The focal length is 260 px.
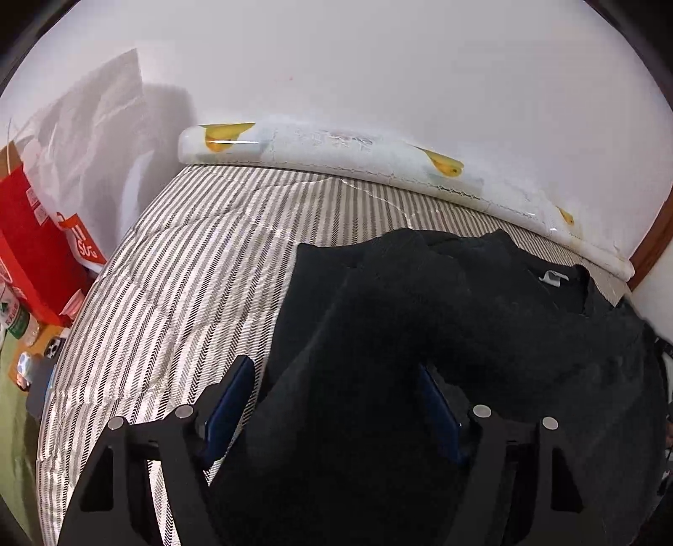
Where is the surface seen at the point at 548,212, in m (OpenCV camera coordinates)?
(0.304, -0.110, 0.265)

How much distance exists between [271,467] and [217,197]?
0.218 meters

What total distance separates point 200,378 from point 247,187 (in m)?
0.182

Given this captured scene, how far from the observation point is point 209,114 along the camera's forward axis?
236 millimetres

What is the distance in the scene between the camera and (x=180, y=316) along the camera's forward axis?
0.135 meters

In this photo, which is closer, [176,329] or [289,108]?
[176,329]

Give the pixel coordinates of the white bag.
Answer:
[90,139]

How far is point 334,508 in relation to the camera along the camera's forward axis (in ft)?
0.250

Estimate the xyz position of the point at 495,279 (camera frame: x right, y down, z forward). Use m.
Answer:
(0.120, -0.008, 0.169)

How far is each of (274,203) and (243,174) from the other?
6.3cm

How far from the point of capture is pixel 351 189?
0.245 m

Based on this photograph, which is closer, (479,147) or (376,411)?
(376,411)

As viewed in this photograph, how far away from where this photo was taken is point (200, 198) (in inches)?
8.11

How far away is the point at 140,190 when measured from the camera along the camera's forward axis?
8.87 inches

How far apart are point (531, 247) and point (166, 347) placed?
36.8 cm

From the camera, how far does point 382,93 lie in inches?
8.74

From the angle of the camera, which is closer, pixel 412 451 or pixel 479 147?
pixel 412 451

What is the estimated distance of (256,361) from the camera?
12.7cm
